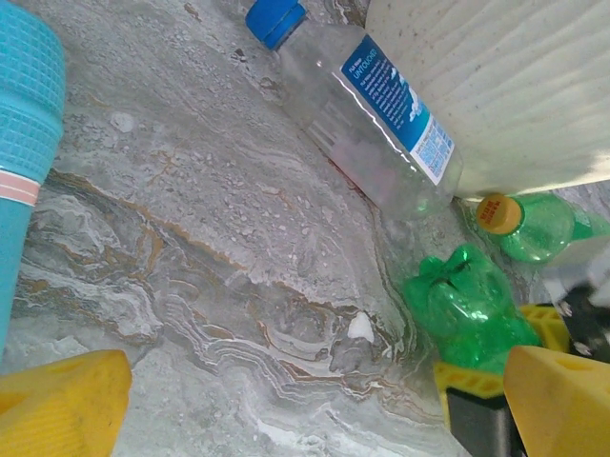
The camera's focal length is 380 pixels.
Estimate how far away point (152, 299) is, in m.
0.176
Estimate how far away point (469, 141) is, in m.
0.250
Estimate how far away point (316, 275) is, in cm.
22.7
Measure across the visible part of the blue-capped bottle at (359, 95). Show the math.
Physical size: about 6.3 cm
Opposite edges: (312, 138), (393, 66)
Size in pixels = sqrt((393 - 312)^2 + (138 - 66)^2) = 108 px
